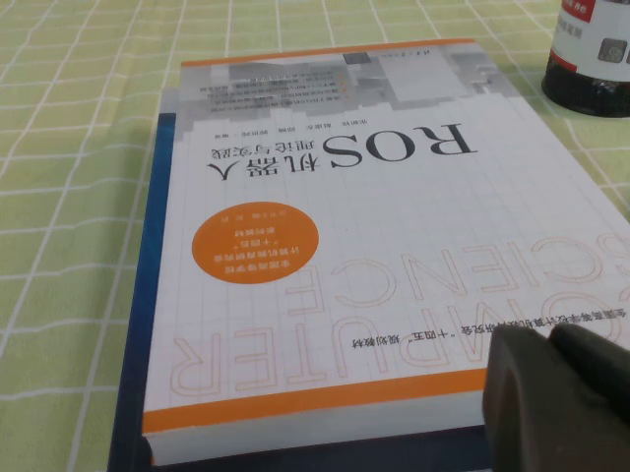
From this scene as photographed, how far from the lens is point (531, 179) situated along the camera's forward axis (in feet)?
0.871

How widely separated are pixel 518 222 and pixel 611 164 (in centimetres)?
17.9

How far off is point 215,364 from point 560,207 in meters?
0.156

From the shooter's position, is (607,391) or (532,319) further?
(532,319)

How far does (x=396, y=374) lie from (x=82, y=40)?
1.691 ft

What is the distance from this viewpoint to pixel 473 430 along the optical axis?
0.637 feet

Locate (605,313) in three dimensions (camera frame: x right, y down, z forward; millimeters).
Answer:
(101, 23, 204)

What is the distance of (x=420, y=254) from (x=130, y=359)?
0.115m

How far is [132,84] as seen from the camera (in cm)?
49.6

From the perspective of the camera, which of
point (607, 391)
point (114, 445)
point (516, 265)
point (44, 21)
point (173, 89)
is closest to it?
point (607, 391)

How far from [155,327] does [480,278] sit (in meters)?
0.118

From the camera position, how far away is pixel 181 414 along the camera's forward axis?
0.182m

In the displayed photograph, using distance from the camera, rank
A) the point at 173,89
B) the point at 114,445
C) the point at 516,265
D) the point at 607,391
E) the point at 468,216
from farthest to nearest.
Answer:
the point at 173,89 > the point at 468,216 > the point at 516,265 > the point at 114,445 > the point at 607,391

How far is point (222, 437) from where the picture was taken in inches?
7.20

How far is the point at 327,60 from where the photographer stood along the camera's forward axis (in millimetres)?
368

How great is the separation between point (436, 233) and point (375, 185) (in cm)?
4.1

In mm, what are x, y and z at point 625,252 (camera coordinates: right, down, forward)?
(120, 3, 227)

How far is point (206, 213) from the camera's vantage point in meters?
0.256

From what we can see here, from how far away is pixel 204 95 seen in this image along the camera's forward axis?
340 mm

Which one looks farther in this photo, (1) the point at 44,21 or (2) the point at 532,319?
(1) the point at 44,21

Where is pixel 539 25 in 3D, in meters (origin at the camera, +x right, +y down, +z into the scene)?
(0.213, -0.203, 0.555)

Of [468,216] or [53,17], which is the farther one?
[53,17]

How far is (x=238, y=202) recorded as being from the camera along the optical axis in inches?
10.30
